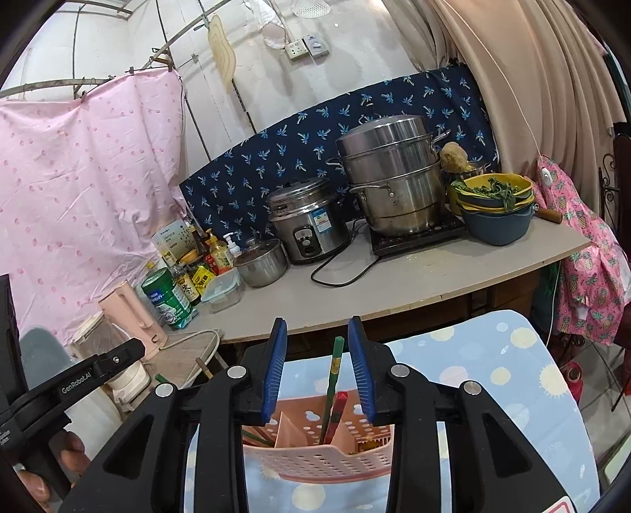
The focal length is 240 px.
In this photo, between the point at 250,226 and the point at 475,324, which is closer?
the point at 475,324

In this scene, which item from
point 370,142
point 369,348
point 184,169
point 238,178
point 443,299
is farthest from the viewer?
point 184,169

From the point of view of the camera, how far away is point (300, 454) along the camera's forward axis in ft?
0.621

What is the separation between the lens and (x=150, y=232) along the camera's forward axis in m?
0.913

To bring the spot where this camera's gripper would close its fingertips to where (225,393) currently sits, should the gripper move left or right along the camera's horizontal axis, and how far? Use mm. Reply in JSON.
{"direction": "left", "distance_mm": 30}

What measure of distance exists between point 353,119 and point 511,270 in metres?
0.766

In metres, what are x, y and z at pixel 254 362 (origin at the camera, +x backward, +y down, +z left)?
(-0.087, 0.038, 0.024)

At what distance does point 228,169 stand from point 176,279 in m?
0.535

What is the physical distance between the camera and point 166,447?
4.4cm

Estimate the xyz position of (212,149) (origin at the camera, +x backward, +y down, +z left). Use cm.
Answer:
(-105.8, -58.4, 53.1)

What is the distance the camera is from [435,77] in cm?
65.8

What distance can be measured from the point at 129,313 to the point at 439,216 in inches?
37.57

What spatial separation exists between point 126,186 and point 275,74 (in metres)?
0.825

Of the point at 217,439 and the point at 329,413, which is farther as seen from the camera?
the point at 329,413

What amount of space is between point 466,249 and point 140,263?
1.140 m

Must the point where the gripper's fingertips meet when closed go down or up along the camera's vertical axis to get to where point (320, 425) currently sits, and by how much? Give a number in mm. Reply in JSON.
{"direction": "down", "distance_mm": 167}

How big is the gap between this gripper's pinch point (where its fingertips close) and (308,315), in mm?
460

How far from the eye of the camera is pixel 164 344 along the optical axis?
0.644 meters

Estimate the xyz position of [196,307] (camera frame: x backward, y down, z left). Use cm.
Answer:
(-89.7, 17.0, 48.7)

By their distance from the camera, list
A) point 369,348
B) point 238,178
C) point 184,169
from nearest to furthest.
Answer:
point 369,348, point 238,178, point 184,169

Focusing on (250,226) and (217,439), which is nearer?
(217,439)

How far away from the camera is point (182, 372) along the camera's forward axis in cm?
48.9

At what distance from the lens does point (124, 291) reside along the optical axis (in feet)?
1.720

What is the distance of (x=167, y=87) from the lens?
80.5 cm

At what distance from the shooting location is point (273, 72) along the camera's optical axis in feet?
2.792

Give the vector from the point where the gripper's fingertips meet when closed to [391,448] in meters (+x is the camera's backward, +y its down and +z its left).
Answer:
(-0.065, 0.154, -0.076)

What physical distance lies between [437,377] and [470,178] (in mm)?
580
